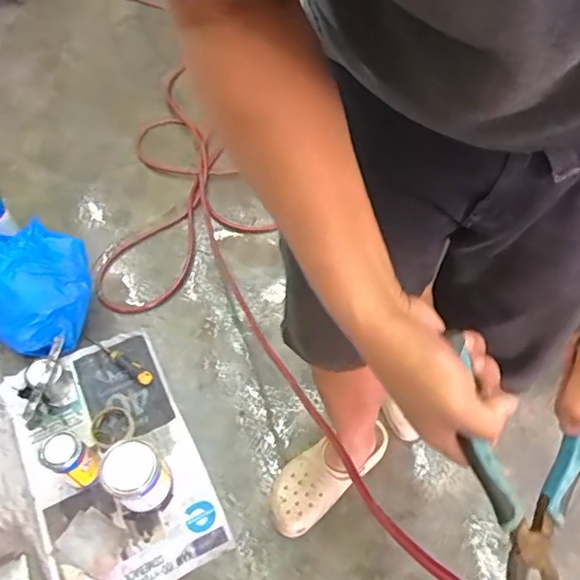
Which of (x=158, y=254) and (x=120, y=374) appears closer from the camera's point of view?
(x=120, y=374)

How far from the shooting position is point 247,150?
364mm

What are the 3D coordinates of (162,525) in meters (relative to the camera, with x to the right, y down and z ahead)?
(-0.244, 0.452, 1.073)

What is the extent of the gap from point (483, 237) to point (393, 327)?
0.870ft

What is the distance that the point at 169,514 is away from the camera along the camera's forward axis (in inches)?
42.63

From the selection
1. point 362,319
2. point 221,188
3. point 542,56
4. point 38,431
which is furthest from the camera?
point 221,188

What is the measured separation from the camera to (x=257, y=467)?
1142mm

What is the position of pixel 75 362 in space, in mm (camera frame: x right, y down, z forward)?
(-477, 162, 1247)

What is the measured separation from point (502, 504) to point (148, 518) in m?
0.877

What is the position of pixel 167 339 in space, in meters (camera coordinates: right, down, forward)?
(-0.287, 0.116, 1.306)

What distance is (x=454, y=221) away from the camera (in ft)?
1.873

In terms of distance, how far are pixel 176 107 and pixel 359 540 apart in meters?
1.365

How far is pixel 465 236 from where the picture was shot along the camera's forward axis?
1.938 ft

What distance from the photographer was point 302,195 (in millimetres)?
358

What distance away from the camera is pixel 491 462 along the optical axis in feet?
1.220

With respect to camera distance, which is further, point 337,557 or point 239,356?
point 239,356

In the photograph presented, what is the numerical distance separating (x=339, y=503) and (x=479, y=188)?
0.776 metres

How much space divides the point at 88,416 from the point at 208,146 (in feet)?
2.732

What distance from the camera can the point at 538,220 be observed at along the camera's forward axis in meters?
0.529

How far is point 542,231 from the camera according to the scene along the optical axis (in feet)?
1.754

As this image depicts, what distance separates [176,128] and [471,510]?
1.339 m

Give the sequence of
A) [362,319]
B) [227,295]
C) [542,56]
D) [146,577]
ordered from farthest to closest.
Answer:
[227,295] → [146,577] → [362,319] → [542,56]
